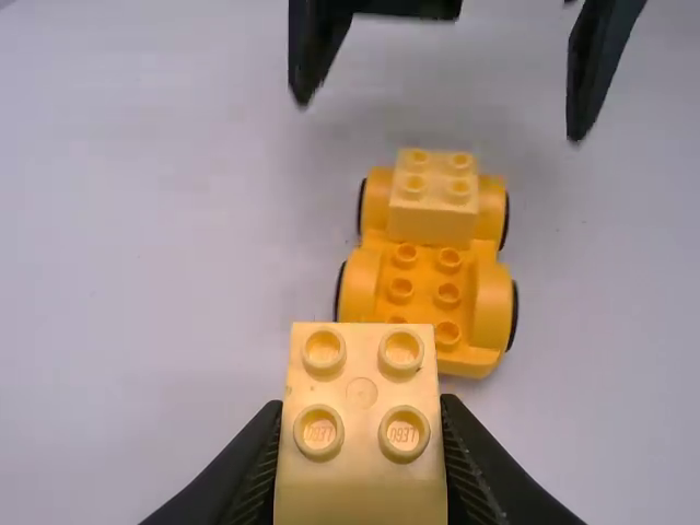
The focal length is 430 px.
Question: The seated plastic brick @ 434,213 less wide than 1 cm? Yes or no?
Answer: No

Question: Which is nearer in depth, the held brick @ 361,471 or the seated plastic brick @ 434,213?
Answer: The held brick

